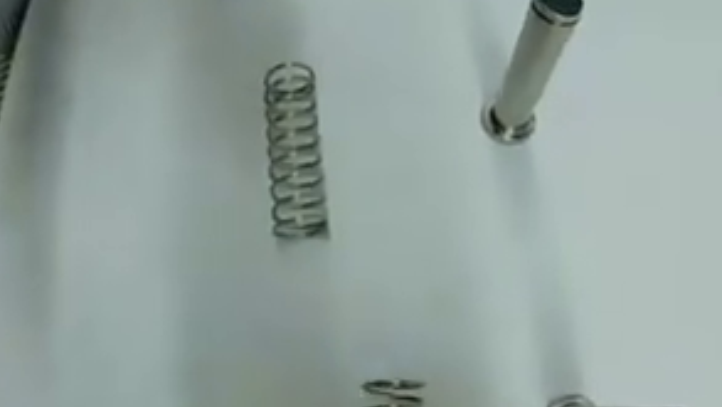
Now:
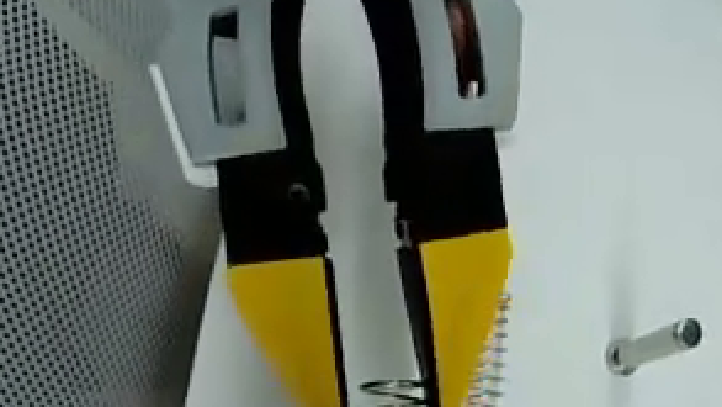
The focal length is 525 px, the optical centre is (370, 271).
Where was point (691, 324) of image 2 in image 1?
out of view
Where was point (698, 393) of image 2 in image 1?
[641, 150]
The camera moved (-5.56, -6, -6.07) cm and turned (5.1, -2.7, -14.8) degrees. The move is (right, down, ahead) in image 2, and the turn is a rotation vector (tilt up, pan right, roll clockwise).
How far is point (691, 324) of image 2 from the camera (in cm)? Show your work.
Same point in image 1: out of view, so can't triangulate
Depth: about 16.3 cm
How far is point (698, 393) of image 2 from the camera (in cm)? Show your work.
Same point in image 1: (641, 150)
Lens distortion: too large to triangulate
Depth: about 21.2 cm
